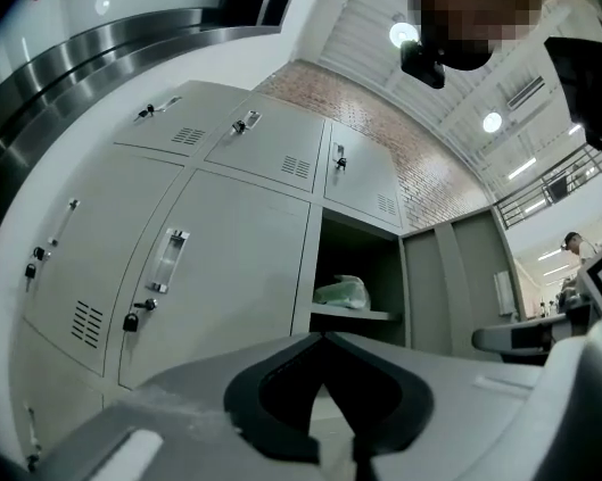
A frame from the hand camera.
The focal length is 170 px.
Prompt: From this vantage point, how far off is the bag @ 341,290? Tell me briefly.
Response: It's 41.1 cm away.

Prompt: Please tell me the depth of the point at 403,325 as seen from the camera. Tell me briefly.
Response: Somewhere near 33.9 cm.

Prompt: Depth to the point at 304,256, please. Tell me briefly.
Response: Roughly 32.3 cm.

Prompt: How big is the depth gap between the point at 254,176 and the point at 289,316? Tell me briefly.
Response: Roughly 9.4 cm farther from the camera.

Prompt: Of the point at 407,129 and the point at 430,101, which sits deeper in the scene? Tell me briefly.
Response: The point at 430,101 is further away.

Prompt: Tell me how far into the scene the point at 173,230 sits, measured from the camera. Tell me briefly.
Response: It's roughly 26.5 cm from the lens.

Prompt: Between the point at 430,101 and the bag @ 341,290, how far is it? Tell me briefly.
Response: 456.7 cm or so.

